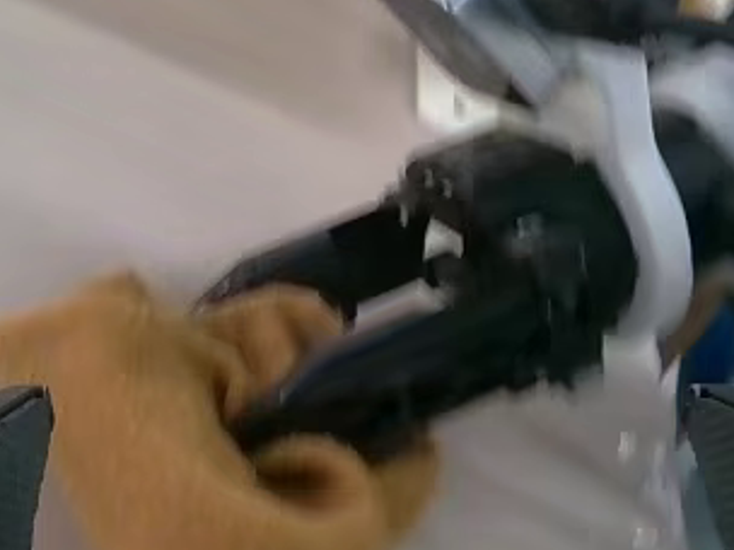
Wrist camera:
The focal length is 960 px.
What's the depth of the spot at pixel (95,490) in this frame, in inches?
7.0
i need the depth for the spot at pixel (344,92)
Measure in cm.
42.0
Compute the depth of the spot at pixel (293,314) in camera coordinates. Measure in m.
0.230
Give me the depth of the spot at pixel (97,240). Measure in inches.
10.3
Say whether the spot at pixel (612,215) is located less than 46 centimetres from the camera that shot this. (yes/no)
yes
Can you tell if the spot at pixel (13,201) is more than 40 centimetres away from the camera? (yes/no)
no
